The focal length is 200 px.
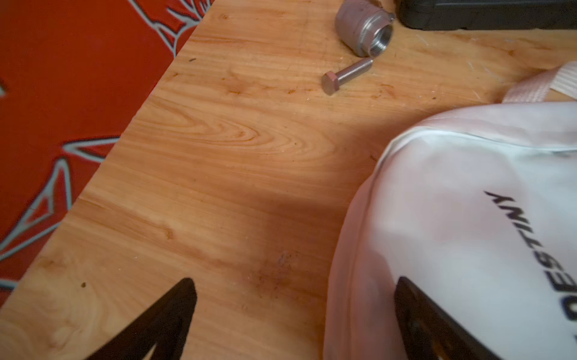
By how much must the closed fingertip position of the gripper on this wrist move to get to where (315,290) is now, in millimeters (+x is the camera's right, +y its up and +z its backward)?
(19, -37, -67)

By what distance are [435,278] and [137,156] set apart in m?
0.29

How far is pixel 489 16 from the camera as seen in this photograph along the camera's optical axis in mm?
235

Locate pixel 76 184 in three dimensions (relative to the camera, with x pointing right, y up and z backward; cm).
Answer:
(-25.5, -1.3, -23.7)

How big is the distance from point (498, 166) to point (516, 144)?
0.03m

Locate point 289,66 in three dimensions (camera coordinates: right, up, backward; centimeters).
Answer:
(-0.5, 13.2, -26.7)

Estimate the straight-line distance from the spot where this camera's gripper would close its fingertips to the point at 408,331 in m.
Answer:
0.05

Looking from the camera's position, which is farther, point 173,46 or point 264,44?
point 173,46

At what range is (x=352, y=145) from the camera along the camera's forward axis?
211 mm

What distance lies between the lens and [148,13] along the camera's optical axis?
0.29m

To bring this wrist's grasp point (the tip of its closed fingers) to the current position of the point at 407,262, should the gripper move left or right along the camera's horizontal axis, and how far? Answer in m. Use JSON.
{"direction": "right", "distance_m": 0.059}

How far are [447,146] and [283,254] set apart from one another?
145 millimetres

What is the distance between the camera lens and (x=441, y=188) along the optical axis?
123 mm

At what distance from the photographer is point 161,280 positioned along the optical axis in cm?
17.3

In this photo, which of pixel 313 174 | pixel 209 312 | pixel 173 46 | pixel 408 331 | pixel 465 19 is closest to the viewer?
pixel 408 331

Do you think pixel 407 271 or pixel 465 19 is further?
pixel 465 19

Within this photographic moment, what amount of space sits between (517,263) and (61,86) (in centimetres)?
39.9

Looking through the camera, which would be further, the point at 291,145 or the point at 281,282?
the point at 291,145

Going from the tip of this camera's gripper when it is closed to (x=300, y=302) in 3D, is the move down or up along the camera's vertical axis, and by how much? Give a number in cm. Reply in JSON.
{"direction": "down", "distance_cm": 4.4}

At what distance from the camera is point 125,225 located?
0.20m

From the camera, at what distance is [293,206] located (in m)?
0.19

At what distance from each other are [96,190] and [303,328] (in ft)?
0.80

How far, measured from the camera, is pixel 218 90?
260mm

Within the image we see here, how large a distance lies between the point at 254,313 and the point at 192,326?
0.164 ft

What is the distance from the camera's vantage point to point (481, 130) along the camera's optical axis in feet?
0.48

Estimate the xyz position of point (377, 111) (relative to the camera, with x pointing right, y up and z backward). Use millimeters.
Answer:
(94, 65, -226)

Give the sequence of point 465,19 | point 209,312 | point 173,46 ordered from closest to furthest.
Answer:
point 209,312
point 465,19
point 173,46
